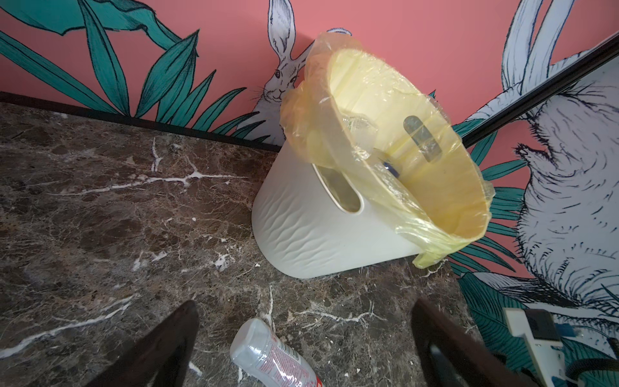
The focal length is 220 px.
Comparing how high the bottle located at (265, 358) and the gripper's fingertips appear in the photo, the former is lower.
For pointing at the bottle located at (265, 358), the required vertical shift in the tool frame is down.
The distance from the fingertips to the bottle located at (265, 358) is 25.7 centimetres.
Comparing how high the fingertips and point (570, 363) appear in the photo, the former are higher.
